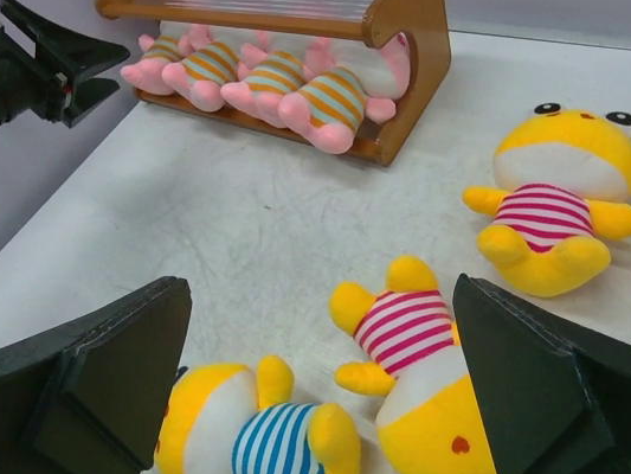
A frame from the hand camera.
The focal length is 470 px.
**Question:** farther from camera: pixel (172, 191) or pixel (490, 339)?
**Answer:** pixel (172, 191)

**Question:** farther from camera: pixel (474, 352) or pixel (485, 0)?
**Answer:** pixel (485, 0)

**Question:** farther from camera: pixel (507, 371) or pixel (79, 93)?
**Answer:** pixel (79, 93)

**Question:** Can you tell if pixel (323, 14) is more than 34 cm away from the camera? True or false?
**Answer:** true

